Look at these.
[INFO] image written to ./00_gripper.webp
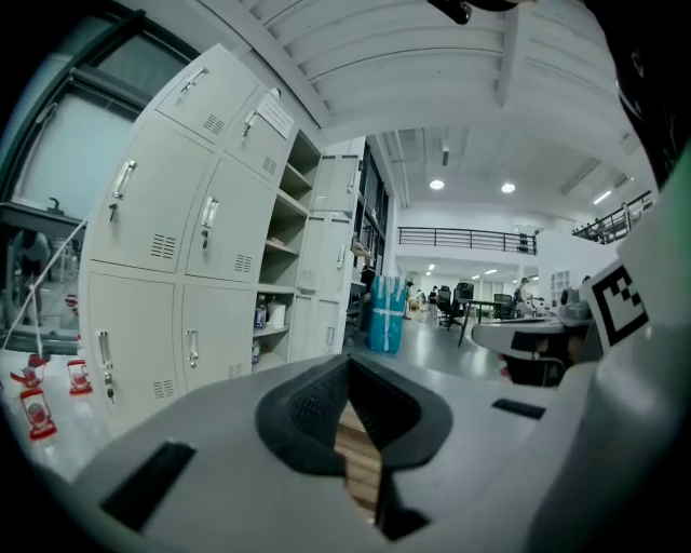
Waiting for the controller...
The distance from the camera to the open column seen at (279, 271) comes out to 1.0 m.
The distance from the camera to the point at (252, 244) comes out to 0.6 m.
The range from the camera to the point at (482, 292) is 5.0 m.
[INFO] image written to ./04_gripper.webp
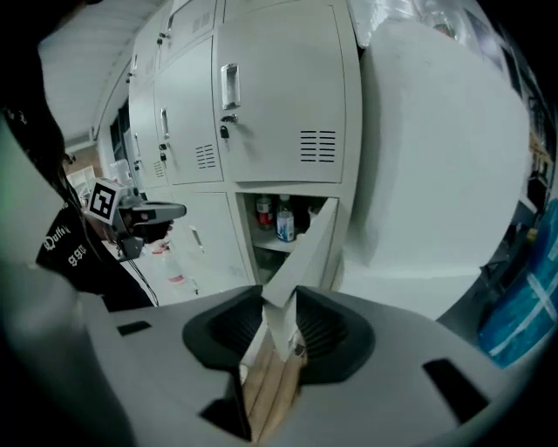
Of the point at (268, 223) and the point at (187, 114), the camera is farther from the point at (268, 223).
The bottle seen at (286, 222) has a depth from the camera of 0.4 m.
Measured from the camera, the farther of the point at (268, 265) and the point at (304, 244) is the point at (268, 265).
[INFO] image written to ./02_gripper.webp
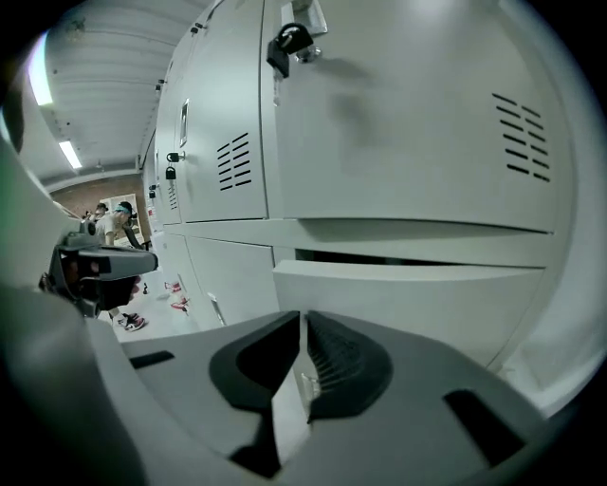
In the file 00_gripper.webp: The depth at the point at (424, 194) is 6.0 m.
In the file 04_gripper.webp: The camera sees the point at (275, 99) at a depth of 0.2 m.
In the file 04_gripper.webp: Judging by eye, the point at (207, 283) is 0.7 m from the camera.
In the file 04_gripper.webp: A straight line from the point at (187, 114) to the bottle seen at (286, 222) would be 0.5 m long.
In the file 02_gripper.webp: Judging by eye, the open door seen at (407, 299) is 0.1 m from the camera.
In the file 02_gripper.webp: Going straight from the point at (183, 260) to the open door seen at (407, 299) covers 0.5 m.
